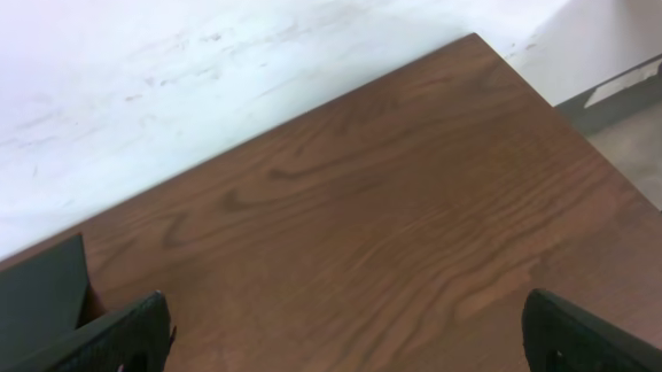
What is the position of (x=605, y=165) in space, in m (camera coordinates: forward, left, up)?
(0.455, -0.345, 0.025)

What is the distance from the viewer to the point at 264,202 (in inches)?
19.92

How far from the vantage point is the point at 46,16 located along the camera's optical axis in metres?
0.346

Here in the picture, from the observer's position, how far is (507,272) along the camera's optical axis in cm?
41.8

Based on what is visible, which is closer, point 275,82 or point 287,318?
point 287,318

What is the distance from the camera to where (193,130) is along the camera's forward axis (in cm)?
52.0

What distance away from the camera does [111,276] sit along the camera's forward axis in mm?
492

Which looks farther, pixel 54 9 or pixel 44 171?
pixel 44 171

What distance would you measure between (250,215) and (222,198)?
52 mm

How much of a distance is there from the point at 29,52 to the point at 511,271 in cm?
54.9

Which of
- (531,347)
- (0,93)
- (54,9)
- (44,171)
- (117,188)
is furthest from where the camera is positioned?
(117,188)

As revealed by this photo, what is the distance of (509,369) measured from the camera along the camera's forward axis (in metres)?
0.376

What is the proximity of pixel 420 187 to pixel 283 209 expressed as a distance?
7.14 inches

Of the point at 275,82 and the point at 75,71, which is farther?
the point at 275,82

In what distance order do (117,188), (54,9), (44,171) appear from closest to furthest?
1. (54,9)
2. (44,171)
3. (117,188)

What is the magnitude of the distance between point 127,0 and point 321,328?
0.394 m

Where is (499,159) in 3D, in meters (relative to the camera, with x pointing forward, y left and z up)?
(0.481, -0.221, 0.035)

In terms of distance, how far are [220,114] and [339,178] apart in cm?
18.6

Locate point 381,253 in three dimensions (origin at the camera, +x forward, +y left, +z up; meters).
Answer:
(0.451, -0.061, -0.081)

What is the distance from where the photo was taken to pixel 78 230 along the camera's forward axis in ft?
1.747

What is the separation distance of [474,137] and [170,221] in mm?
431

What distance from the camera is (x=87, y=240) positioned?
522 mm

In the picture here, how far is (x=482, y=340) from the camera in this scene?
392 mm
